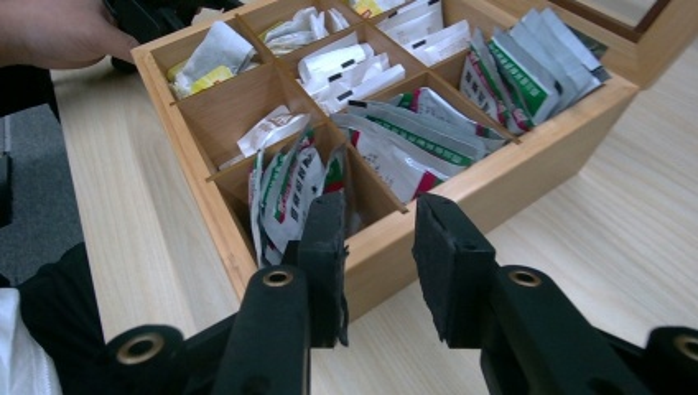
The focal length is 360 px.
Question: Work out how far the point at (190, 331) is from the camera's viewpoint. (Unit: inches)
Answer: 8.4

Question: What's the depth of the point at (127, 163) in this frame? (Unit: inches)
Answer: 11.5

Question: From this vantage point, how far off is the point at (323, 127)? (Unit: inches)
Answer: 7.8

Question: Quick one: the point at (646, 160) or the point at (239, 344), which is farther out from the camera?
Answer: point at (646, 160)

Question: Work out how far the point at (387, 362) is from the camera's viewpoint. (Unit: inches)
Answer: 7.7

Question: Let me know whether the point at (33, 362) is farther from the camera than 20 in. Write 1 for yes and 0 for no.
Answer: 0

